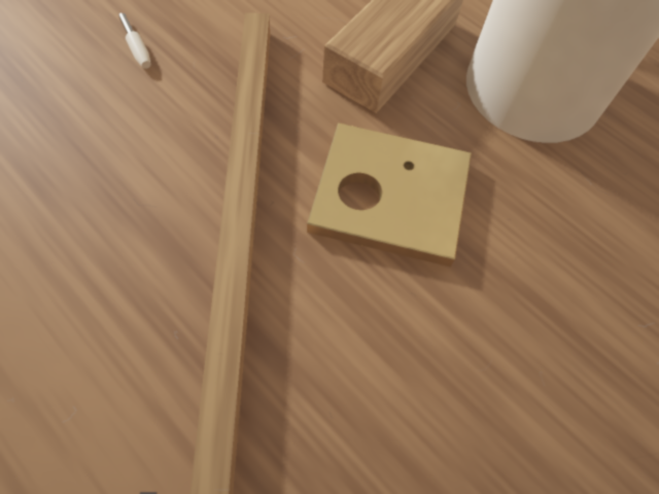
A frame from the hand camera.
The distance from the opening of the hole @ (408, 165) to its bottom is 0.6 centimeters.
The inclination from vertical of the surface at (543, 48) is 0°.
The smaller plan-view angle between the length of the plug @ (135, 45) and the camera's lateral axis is 63°.
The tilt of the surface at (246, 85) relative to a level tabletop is 0°.
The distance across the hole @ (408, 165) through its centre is 0.5 centimeters.
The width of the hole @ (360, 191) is 2.0 centimeters.
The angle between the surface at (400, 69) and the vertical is 0°.
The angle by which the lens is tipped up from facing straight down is 27°.
